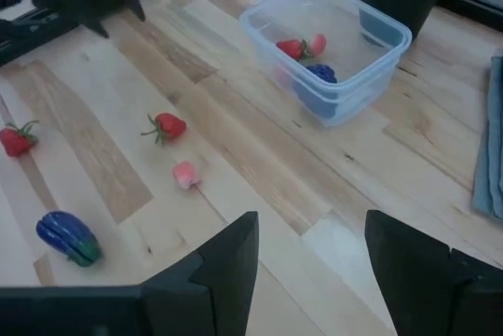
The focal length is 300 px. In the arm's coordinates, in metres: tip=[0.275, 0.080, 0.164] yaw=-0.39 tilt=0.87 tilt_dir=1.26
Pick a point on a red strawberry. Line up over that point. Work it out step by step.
Red strawberry: at (169, 125)
Where the gripper would land: (314, 291)
Error right in the image ≈ -0.162 m
Error up in the image ≈ 0.182 m
Image right, in the arm's axes = (cos(yaw), sin(yaw)) = (cos(-0.39), sin(-0.39)) = (0.925, -0.380)
Image up, in the arm's axes = (-sin(yaw), cos(yaw)) = (0.380, 0.925)
Move = error right * image right + error up * image up = -0.162 * (0.925, -0.380) + 0.182 * (0.380, 0.925) = (-0.081, 0.230) m
New position = tip + move = (0.275, 0.080) + (-0.081, 0.230) = (0.194, 0.310) m
Length of the move = sqrt((-0.081)^2 + 0.230^2) = 0.244 m
Lined up to begin with (within 0.02 m)? 0.244 >= 0.02, so no
